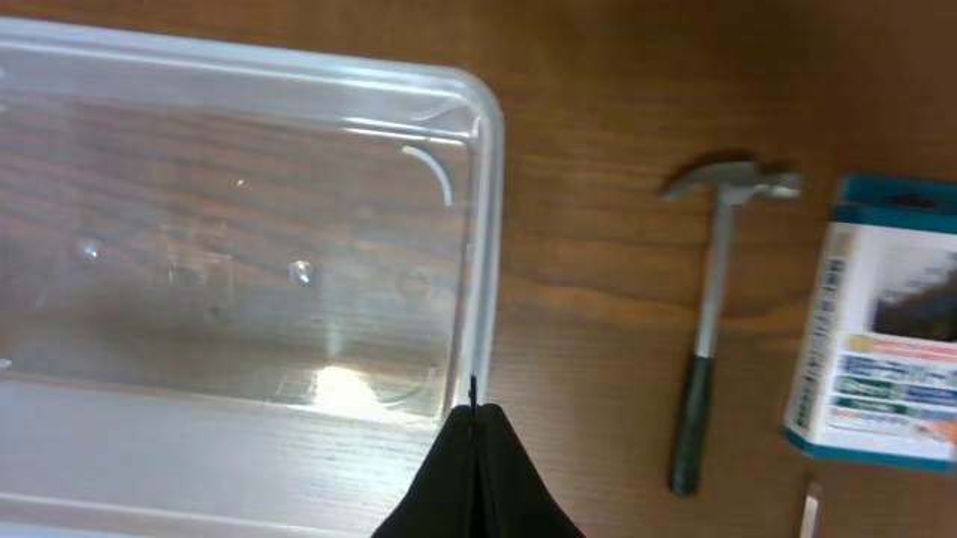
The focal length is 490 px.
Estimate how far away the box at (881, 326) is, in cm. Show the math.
Real size: about 14.7 cm
Edge pixels: (867, 462), (897, 179)
Apparent size = sqrt((897 - 867)^2 + (462 - 179)^2) = 285 px
Depth = focal length * real size / apparent size = 490 * 14.7 / 285 = 25.3 cm
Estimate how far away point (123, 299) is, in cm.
27.0
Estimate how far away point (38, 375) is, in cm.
27.8
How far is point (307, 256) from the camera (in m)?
0.26
